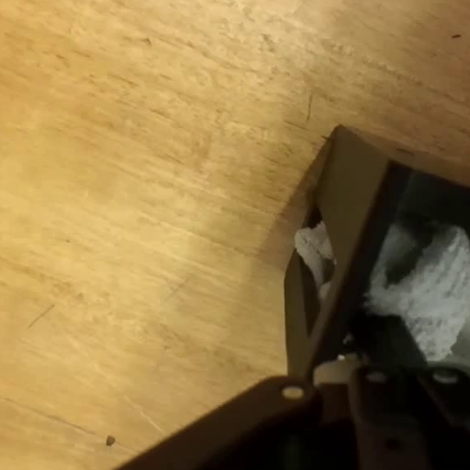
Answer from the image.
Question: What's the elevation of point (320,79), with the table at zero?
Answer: ~0.0 centimeters

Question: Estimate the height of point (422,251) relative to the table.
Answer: ~11.9 centimeters

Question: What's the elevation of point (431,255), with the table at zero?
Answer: ~12.1 centimeters

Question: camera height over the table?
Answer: ~27.7 centimeters

